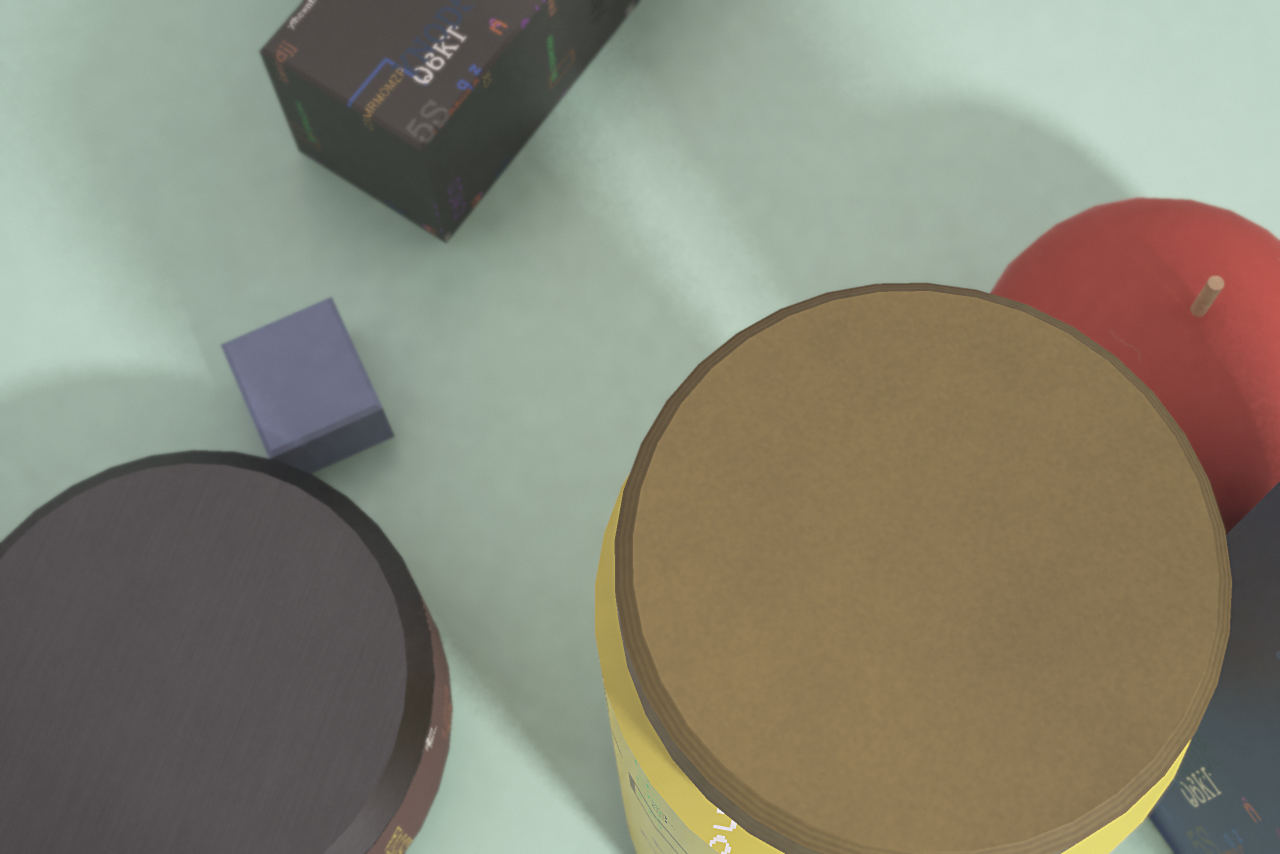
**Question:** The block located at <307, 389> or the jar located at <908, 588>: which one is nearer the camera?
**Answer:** The jar

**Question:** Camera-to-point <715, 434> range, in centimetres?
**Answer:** 19.2 cm

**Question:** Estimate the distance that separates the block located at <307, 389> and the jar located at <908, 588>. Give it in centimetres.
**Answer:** 17.3 cm

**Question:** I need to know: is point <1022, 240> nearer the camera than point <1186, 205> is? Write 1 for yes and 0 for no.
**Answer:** 0

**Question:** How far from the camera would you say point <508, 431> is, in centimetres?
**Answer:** 34.6 cm

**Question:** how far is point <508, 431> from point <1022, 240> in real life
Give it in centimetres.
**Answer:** 11.1 cm

